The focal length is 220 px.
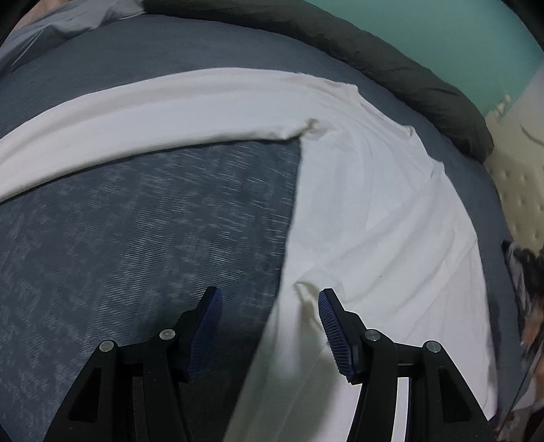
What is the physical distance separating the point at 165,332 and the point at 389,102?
793mm

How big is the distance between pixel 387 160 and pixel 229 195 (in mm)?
248

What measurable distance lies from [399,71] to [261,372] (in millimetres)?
1013

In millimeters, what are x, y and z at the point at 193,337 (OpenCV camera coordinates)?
(-29, 42, 70)

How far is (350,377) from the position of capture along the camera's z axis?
6.0 centimetres

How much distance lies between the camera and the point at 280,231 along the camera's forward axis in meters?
0.18

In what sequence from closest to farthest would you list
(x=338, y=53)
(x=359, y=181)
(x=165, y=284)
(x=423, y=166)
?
(x=165, y=284) → (x=359, y=181) → (x=423, y=166) → (x=338, y=53)

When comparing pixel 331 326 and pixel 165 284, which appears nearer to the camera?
pixel 331 326

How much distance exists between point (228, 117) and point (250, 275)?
0.576 ft

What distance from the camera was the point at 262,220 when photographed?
0.581ft

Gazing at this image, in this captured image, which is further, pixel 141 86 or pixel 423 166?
pixel 423 166

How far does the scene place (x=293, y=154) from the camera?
235 millimetres

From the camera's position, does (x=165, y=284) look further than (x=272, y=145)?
No

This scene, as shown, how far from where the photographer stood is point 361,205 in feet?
0.74

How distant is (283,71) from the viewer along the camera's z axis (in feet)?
1.27

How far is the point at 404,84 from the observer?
25.72 inches

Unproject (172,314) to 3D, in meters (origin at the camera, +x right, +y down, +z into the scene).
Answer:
(-0.061, 0.056, 0.117)

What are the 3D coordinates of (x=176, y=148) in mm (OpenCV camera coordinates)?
(-87, -68, 185)

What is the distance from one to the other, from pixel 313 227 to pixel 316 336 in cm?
9.1

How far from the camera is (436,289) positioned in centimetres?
21.3

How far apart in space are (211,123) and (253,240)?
135mm

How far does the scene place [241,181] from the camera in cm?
19.1

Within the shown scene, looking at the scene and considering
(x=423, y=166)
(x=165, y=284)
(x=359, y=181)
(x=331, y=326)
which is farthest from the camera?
(x=423, y=166)
